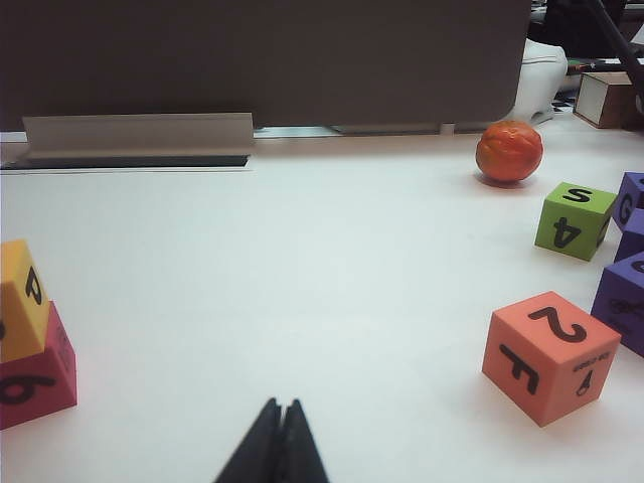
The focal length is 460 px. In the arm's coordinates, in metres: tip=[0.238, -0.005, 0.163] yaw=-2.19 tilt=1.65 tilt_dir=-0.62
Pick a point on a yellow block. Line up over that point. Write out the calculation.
Yellow block: pixel (25, 302)
Where the gripper would land: below the image
Error right in the image ≈ -0.159 m
Error up in the image ≈ 0.137 m
Image right, in the arm's axes = (cos(yaw), sin(yaw)) = (cos(-2.19), sin(-2.19)) = (-0.580, -0.814)
Image up, in the arm's axes = (-sin(yaw), cos(yaw)) = (0.814, -0.580)
Move = error right * image right + error up * image up = -0.159 * (-0.580, -0.814) + 0.137 * (0.814, -0.580) = (0.204, 0.050) m
New position = tip + move = (0.238, -0.005) + (0.204, 0.050) = (0.442, 0.045) m
Distance to move = sqrt(0.204^2 + 0.050^2) = 0.210 m
Already lined up (within 0.02 m)? 0.210 >= 0.02, so no
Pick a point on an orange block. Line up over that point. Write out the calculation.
Orange block: pixel (548, 351)
Where the gripper would land: below the image
Error right in the image ≈ 0.127 m
Error up in the image ≈ 0.131 m
Image right, in the arm's axes = (cos(yaw), sin(yaw)) = (cos(-2.19), sin(-2.19)) = (-0.580, -0.814)
Image up, in the arm's axes = (-sin(yaw), cos(yaw)) = (0.814, -0.580)
Move = error right * image right + error up * image up = 0.127 * (-0.580, -0.814) + 0.131 * (0.814, -0.580) = (0.033, -0.179) m
New position = tip + move = (0.238, -0.005) + (0.033, -0.179) = (0.271, -0.184) m
Distance to move = sqrt(0.033^2 + (-0.179)^2) = 0.182 m
Already lined up (within 0.02 m)? 0.182 >= 0.02, so no
